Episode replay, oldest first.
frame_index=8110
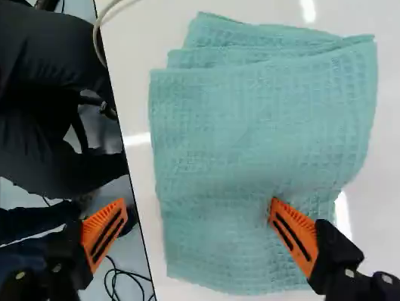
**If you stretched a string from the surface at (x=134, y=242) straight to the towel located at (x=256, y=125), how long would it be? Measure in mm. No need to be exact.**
About 1135 mm.

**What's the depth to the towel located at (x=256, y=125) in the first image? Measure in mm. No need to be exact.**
Roughly 158 mm from the viewpoint.

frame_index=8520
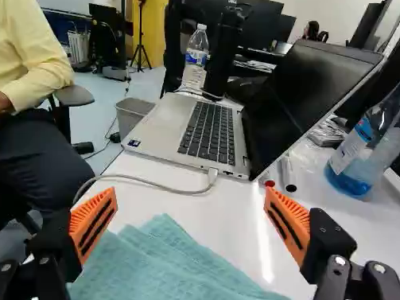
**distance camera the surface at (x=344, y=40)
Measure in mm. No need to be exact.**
3828 mm from the camera.

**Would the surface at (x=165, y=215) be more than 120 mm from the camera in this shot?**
yes

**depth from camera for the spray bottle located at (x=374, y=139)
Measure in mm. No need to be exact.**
Somewhere near 310 mm.

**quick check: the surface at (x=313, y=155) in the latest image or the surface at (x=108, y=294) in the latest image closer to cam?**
The surface at (x=108, y=294) in the latest image is closer.

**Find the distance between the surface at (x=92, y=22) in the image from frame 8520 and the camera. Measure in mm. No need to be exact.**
The surface at (x=92, y=22) in the image from frame 8520 sits about 2667 mm away.

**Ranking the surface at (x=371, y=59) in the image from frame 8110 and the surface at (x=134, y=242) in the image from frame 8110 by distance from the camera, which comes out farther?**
Farther: the surface at (x=134, y=242) in the image from frame 8110

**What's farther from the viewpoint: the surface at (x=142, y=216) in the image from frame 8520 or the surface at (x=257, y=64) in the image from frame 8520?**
The surface at (x=257, y=64) in the image from frame 8520 is more distant.

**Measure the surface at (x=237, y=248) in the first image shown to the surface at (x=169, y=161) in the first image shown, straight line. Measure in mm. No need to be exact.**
Around 100 mm.

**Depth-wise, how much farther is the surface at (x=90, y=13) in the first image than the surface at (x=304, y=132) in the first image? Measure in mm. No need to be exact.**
889 mm.

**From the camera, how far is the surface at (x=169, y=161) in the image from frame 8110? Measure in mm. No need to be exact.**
Looks like 172 mm.

